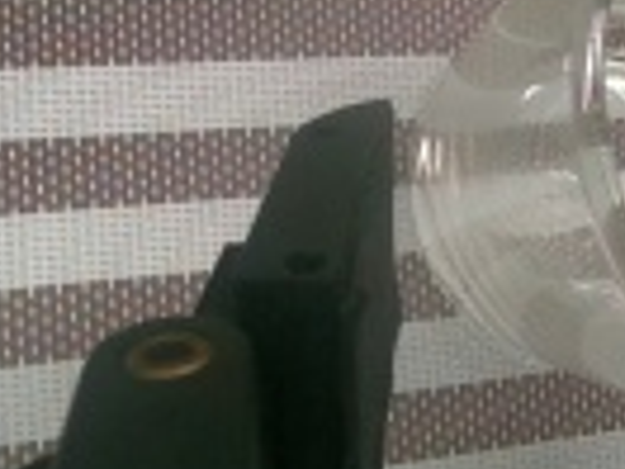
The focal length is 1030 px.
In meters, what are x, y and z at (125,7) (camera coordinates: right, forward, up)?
(-0.030, 0.169, 0.037)

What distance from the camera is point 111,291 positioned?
166 millimetres

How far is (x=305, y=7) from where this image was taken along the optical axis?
0.174m

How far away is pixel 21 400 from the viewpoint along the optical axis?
0.536ft

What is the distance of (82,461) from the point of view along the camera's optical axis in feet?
0.212

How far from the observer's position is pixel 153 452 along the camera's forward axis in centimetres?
6.5

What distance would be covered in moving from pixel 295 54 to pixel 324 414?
0.105m

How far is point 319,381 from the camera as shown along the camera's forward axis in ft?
0.254

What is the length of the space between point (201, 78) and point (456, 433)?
7.2 cm

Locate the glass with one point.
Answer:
(589,196)

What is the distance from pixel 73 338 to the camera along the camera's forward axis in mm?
165

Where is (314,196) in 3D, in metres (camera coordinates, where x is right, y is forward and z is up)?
(0.000, 0.087, 0.003)

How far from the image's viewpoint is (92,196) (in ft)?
0.546
